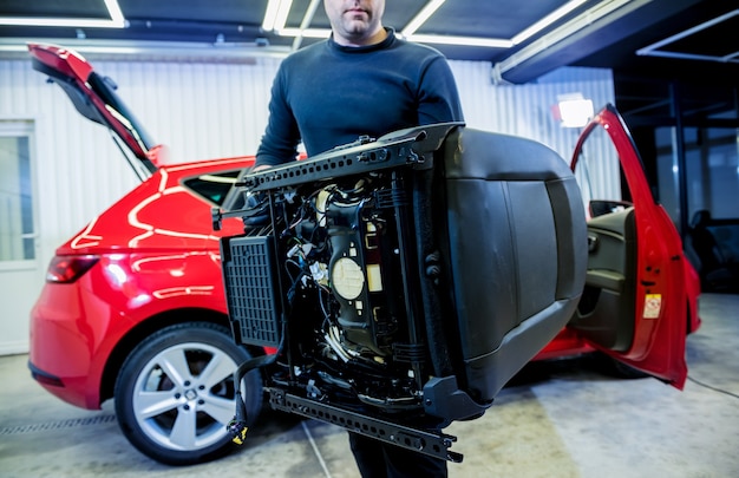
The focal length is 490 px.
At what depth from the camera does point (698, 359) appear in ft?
10.0

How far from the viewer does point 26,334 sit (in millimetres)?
4367

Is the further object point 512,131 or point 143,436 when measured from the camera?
point 512,131

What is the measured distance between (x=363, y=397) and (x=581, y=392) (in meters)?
2.11

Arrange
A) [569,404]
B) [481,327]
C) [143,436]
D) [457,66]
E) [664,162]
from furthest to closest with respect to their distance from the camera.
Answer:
1. [664,162]
2. [457,66]
3. [569,404]
4. [143,436]
5. [481,327]

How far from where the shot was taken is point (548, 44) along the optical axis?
15.4 ft

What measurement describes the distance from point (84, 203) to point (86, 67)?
268cm

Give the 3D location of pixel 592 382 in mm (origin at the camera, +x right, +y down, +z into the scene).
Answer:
(1214, 786, 2682)

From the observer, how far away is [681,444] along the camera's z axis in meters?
1.91

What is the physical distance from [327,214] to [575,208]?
1.97ft

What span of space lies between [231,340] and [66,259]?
74 cm

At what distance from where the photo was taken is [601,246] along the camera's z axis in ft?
7.68

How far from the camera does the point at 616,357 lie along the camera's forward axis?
2.22 m

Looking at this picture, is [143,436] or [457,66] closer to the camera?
[143,436]

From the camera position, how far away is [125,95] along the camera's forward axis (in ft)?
15.0

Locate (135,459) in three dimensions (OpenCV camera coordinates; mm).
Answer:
(-980, 924, 2057)

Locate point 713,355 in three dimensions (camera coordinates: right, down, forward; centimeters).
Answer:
(219, 74, 312)

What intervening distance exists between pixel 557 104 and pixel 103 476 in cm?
554

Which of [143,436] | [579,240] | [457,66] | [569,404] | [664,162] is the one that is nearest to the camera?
[579,240]

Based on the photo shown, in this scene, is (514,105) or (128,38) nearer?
(128,38)

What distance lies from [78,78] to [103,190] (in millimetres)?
2646

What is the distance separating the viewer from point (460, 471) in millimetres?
1787

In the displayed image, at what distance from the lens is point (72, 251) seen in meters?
1.97
